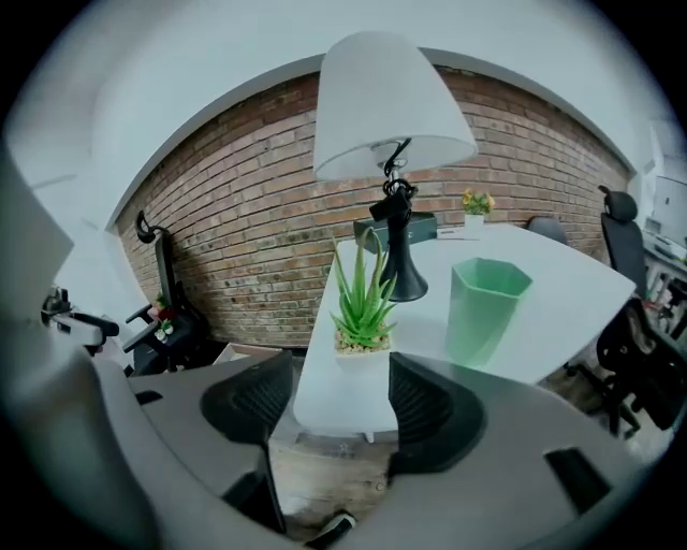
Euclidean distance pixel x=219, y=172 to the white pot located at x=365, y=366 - 95.5 cm
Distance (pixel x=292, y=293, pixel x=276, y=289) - 9.3 cm
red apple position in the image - Not found
